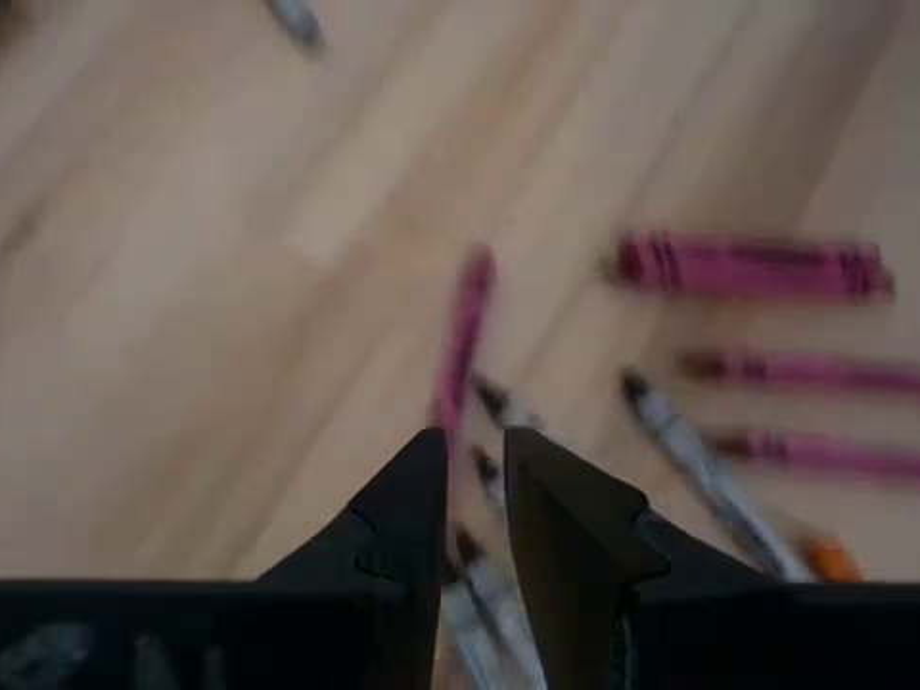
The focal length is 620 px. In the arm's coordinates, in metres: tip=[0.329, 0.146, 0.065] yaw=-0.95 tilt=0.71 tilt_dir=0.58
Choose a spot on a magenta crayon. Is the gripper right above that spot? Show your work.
Magenta crayon: pixel (462, 345)
Going straight down, the gripper lands at: (457, 506)
Error right in the picture ≈ 0.002 m
Error up in the picture ≈ 0.047 m
Picture right, in the arm's axes = (cos(yaw), sin(yaw)) = (cos(-0.95), sin(-0.95)) = (0.582, -0.813)
Picture up, in the arm's axes = (-sin(yaw), cos(yaw)) = (0.813, 0.582)
Move = error right × picture right + error up × picture up = 0.002 × (0.582, -0.813) + 0.047 × (0.813, 0.582) = (0.039, 0.026) m
Target = tip + move = (0.329, 0.146) + (0.039, 0.026) = (0.368, 0.172) m
Distance to move = √(0.039² + 0.026²) = 0.047 m
Lined up (within 0.02 m)? 0.047 ≥ 0.02, so no
